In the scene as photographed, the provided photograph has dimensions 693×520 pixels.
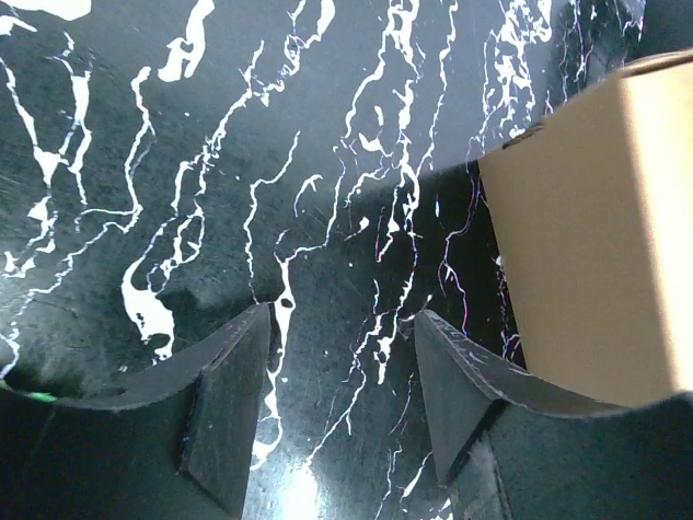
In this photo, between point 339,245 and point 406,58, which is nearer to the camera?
point 339,245

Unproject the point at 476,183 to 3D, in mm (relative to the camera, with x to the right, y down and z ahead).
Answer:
(92, -54, 300)

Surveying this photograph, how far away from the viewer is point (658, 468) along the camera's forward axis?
0.040 metres

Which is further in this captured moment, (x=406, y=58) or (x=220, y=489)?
(x=406, y=58)

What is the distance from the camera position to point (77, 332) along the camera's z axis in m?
0.166

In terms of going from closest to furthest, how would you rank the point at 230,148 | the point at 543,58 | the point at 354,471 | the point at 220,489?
the point at 220,489 < the point at 230,148 < the point at 354,471 < the point at 543,58

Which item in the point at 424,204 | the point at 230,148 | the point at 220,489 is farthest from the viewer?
the point at 424,204

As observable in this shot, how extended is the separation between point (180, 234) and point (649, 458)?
0.604 ft

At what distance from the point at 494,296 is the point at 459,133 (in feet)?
0.381

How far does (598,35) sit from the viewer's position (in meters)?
0.416

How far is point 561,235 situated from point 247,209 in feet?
0.549

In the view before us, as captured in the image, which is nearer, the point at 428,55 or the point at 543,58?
the point at 428,55

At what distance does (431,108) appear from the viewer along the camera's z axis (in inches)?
11.09

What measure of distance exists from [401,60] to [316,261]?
14.4cm

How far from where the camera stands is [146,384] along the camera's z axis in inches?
3.01

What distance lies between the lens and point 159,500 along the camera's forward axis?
66 millimetres

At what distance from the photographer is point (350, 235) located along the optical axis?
23.9cm

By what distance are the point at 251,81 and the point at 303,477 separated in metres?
0.200

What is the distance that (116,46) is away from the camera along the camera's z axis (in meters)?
0.183

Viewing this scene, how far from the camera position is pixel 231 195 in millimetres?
204

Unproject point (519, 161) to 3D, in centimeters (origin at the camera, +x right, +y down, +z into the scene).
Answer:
(10.3, -5.9, 25.3)

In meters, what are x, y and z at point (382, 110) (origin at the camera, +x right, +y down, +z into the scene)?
(0.022, -0.091, 0.259)

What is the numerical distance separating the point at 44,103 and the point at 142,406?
161mm
